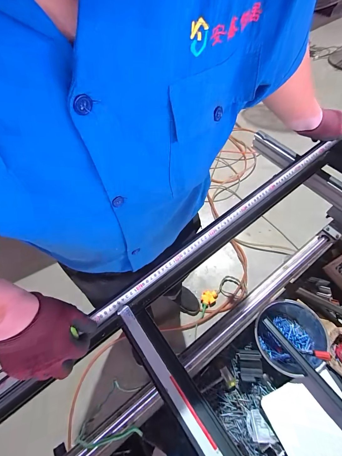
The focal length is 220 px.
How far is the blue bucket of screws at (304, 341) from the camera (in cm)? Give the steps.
Edge pixels: (291, 300), (291, 378)
Physical size ≈ 25.9 cm
Size in pixels = 378 - 300 = 78 px
Distance = focal length * physical size / size in pixels = 220 * 25.9 / 78 = 73.1 cm
